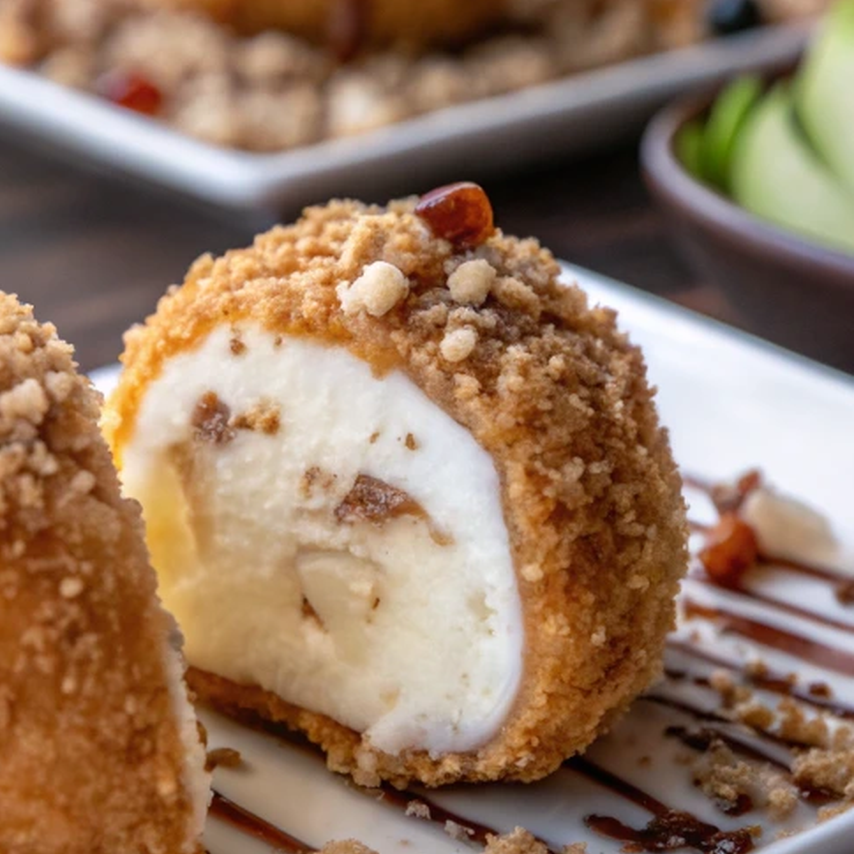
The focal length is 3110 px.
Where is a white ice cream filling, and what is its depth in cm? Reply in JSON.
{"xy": [330, 537], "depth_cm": 36.7}
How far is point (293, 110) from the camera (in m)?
0.559
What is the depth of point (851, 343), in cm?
44.9
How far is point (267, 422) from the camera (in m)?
0.365
